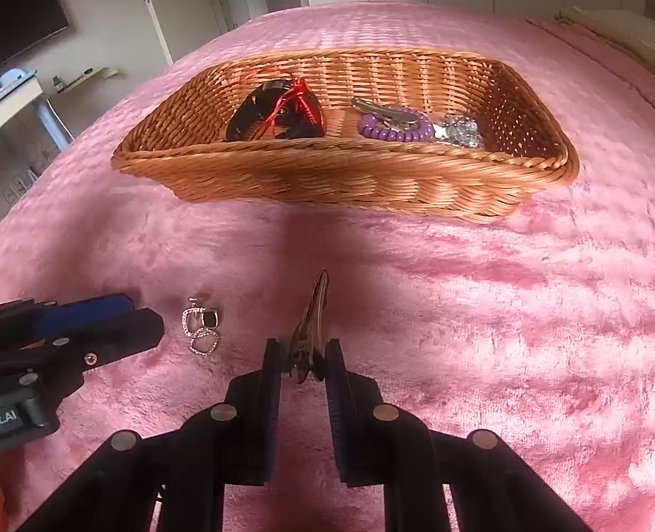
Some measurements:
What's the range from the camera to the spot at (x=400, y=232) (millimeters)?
181 mm
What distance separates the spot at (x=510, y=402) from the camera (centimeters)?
11.5 cm
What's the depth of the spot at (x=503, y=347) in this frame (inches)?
5.2 in
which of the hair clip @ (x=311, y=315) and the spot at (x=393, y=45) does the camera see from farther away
The spot at (x=393, y=45)
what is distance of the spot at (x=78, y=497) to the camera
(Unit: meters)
0.039 m
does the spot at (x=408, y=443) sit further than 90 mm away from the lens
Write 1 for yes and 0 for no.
0
